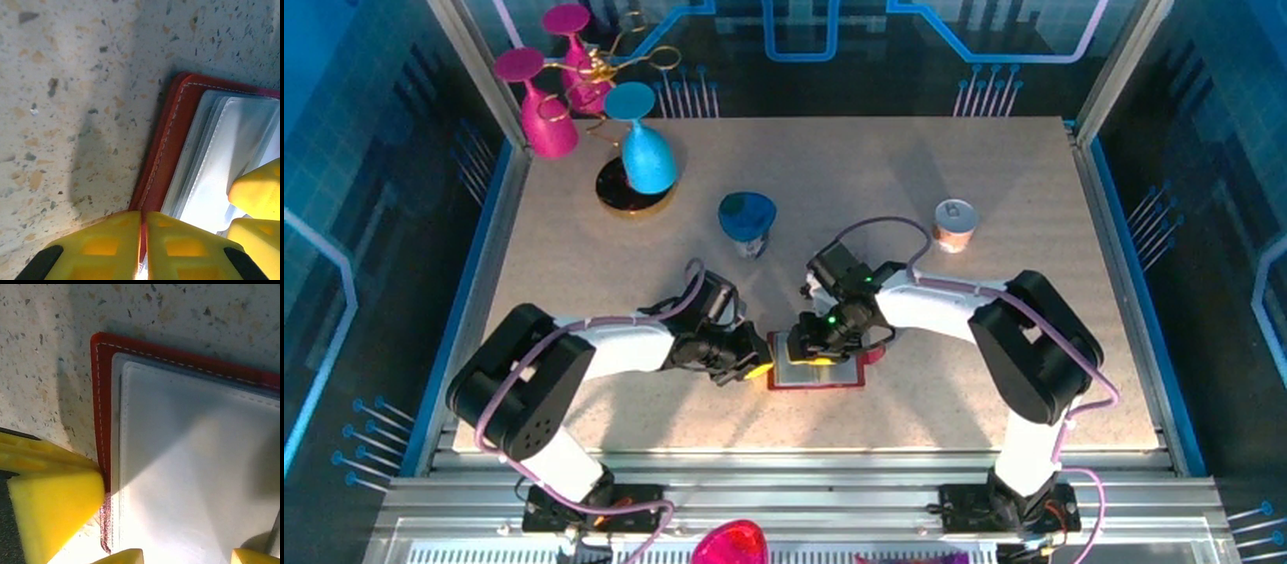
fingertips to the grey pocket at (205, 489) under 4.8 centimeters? yes
